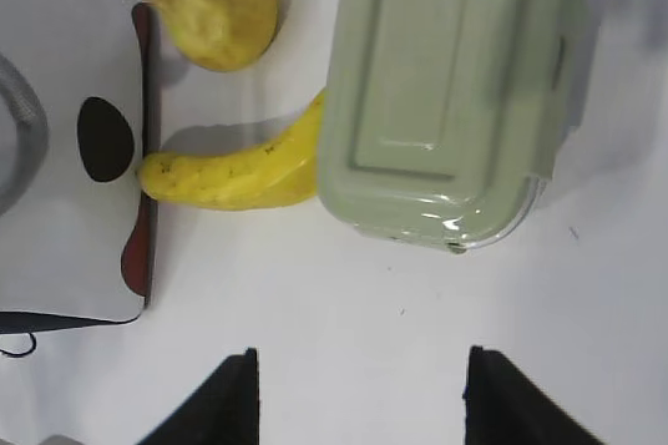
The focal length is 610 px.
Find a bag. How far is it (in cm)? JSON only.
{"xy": [51, 236], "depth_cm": 35.8}
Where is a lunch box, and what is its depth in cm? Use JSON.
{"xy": [443, 110], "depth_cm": 23.8}
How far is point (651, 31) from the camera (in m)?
0.255
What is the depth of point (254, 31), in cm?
34.6
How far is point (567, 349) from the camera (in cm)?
27.3
